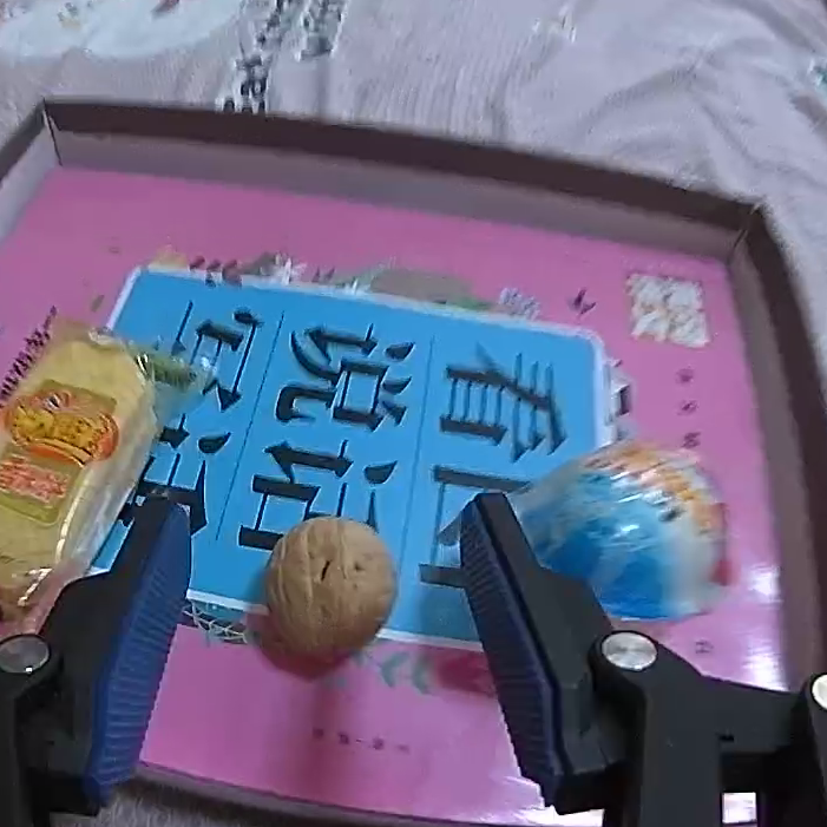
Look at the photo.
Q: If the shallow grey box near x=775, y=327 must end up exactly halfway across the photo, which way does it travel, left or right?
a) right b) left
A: b
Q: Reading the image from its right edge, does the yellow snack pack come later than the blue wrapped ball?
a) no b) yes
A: b
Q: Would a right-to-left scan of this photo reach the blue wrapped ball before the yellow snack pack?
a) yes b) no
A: a
